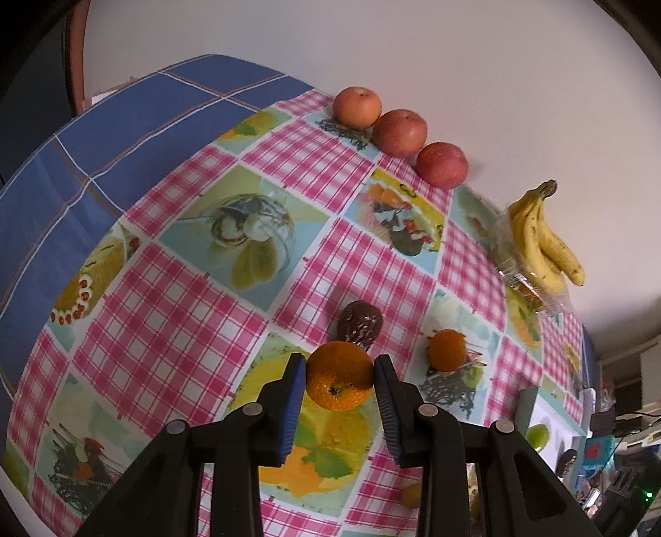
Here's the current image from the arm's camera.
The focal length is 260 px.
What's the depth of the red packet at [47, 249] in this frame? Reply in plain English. I can't tell, because I don't see any red packet.
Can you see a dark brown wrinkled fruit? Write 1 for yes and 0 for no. 1
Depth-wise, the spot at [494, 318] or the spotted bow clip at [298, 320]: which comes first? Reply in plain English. I don't see any spotted bow clip in this image.
